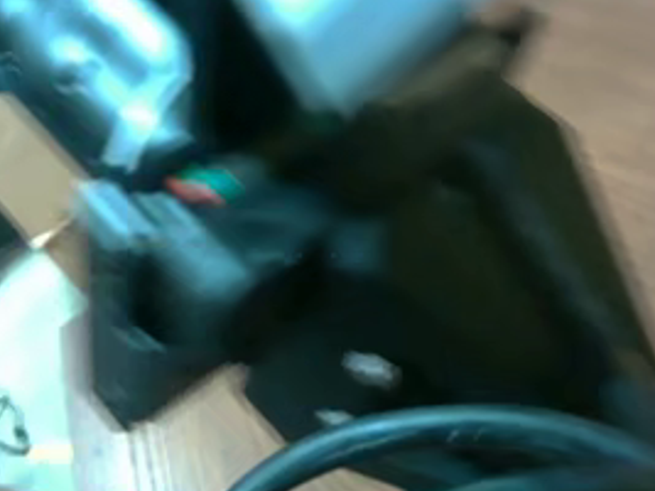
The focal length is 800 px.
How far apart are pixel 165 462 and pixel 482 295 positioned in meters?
0.602

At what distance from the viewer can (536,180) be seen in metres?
0.132

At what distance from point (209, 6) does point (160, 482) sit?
0.610 meters

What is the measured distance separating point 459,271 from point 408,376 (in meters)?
0.020

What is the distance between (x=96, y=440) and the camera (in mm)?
752

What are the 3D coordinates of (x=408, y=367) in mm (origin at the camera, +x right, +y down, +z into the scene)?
(12, 19, 128)

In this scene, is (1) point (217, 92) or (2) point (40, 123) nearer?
(1) point (217, 92)

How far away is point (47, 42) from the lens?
0.510 feet

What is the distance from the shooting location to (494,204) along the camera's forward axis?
12.9 cm

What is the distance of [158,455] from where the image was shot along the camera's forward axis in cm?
68.5

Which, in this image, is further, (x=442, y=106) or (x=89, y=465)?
(x=89, y=465)

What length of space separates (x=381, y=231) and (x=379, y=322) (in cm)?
1.4

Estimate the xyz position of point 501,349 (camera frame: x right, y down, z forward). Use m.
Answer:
(0.025, 0.015, 0.122)

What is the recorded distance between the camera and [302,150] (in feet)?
0.401

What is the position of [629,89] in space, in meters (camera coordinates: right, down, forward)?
(0.258, -0.134, 0.754)

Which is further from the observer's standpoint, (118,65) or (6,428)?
(6,428)

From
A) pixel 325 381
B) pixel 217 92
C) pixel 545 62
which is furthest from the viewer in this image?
pixel 545 62

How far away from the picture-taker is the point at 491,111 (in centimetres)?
13.6

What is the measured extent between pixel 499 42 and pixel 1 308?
148.82 inches

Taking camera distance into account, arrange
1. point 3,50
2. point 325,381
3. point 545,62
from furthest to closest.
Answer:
point 545,62
point 3,50
point 325,381

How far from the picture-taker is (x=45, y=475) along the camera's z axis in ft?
7.910

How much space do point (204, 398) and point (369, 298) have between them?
2.034ft

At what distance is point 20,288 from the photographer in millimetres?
3633
